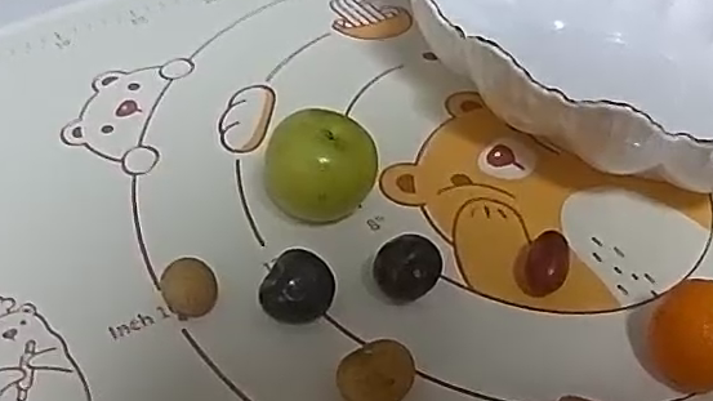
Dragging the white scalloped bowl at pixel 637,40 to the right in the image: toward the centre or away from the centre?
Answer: Away from the centre.
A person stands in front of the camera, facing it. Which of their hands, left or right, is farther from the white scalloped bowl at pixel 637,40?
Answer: Right.
